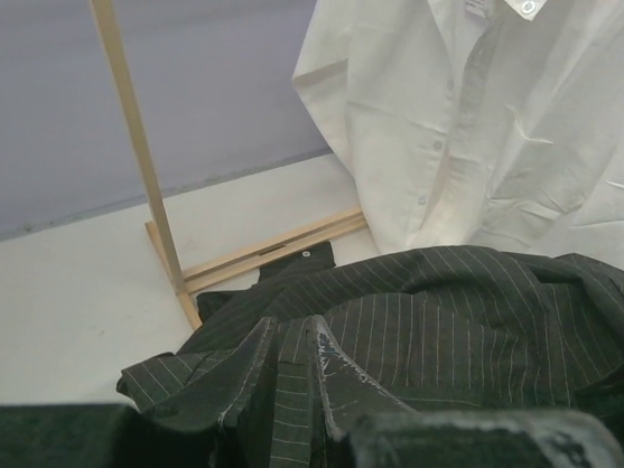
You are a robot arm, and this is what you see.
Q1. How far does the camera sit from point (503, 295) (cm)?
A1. 35.8

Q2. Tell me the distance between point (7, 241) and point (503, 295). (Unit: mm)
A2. 668

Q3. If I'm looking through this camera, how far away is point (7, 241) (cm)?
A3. 63.5

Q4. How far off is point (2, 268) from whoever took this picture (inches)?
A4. 23.7

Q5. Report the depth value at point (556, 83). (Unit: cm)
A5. 42.9

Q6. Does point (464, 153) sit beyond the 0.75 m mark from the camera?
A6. No

